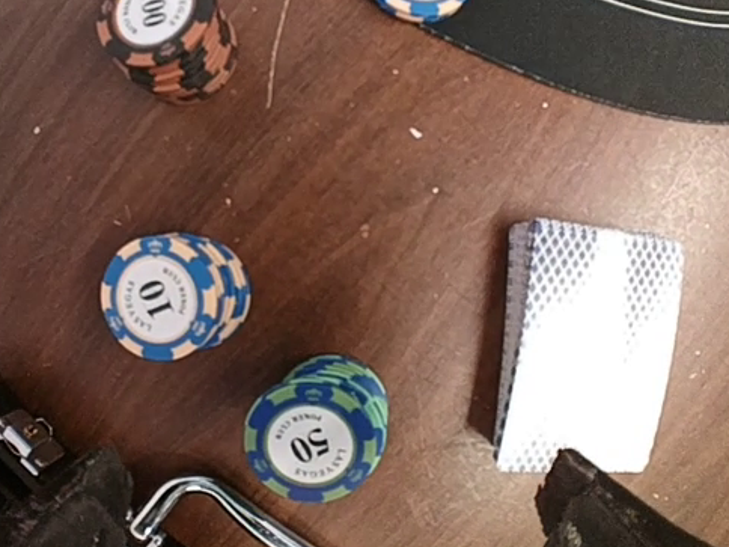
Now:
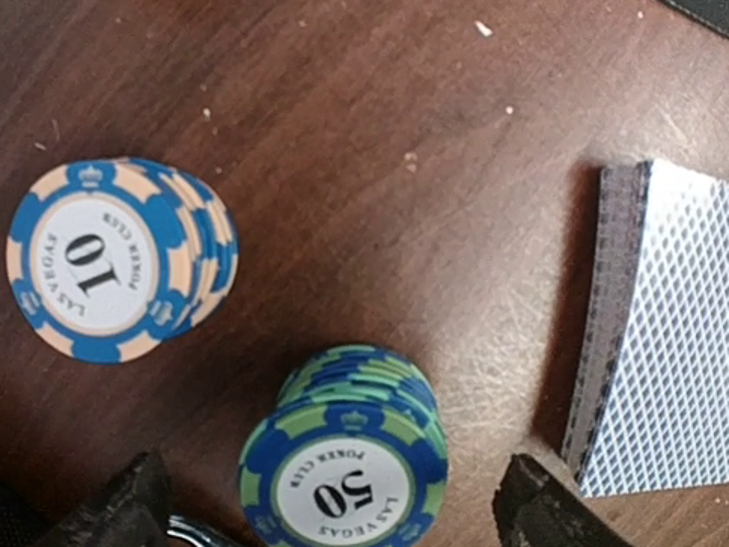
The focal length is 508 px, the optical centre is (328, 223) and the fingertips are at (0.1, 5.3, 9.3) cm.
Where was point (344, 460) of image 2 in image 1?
[309, 421]
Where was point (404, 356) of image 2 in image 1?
[364, 363]
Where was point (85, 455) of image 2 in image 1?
[144, 435]
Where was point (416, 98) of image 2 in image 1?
[367, 187]
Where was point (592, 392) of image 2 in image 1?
[505, 392]
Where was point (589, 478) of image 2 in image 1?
[503, 456]
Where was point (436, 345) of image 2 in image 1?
[387, 356]
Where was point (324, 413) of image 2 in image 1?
[295, 389]
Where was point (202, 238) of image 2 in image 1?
[225, 284]
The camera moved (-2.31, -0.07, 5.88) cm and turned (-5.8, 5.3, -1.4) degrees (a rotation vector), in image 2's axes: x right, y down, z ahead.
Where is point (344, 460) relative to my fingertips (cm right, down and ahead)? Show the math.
Same point in image 1: (309, 421)
Lens distortion: significant, but it mostly cancels in the depth
With the camera's turn undone = (309, 421) rotated by (5.8, -5.3, 1.4) degrees = (259, 364)
Parallax in y = 364 - 460 = -96 px
Pixels from centre = 364 - 223 = 141 px
Depth = (focal length * move down - pixels from centre * move ahead) / parallax = (508 * (-0.07) - 141 * 5.88) / (-96) = (-35.56 - 829.08) / (-96) = -864.64 / (-96) = 9.0 cm
Right of the camera ≈ 0.3 cm
Down from the camera ≈ 4.6 cm
Offset = (right, down, depth) - fingertips = (0.3, 4.6, 9.0) - (0.1, 5.3, 9.3) = (0.2, -0.7, -0.3) cm
Between the fingers? yes
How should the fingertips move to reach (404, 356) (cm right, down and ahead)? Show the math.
Same point in image 1: (364, 363)
Lens distortion: small
With the camera's turn undone = (364, 363) rotated by (5.8, -5.3, 1.4) degrees = (314, 309)
Parallax in x = 314 - 404 = -90 px
Pixels from centre = 314 - 328 = -14 px
Depth = (focal length * move right - pixels from centre * move ahead) / parallax = (508 * (-2.31) - (-14) * 5.88) / (-90) = (-1173.48 - (-82.32)) / (-90) = -1091.16 / (-90) = 12.1 cm
Right of the camera ≈ 1.9 cm
Down from the camera ≈ 3.3 cm
Offset = (right, down, depth) - fingertips = (1.9, 3.3, 12.1) - (0.1, 5.3, 9.3) = (1.8, -2.0, 2.8) cm
Between the fingers? no
